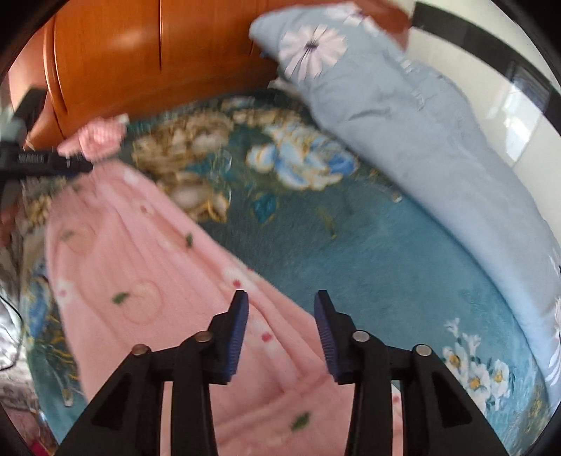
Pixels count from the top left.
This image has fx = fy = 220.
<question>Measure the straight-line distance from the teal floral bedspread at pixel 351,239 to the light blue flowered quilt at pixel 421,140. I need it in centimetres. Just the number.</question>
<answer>30.6</answer>
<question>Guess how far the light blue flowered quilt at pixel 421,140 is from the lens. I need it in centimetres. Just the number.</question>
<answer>34.2</answer>
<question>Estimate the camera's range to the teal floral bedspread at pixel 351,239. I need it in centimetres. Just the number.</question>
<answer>25.7</answer>
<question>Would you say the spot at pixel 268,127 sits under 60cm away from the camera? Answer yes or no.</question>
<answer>yes</answer>
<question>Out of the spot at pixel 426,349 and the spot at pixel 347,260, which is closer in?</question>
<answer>spot at pixel 426,349</answer>
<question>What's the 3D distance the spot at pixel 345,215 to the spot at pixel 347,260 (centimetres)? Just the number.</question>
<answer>7.1</answer>
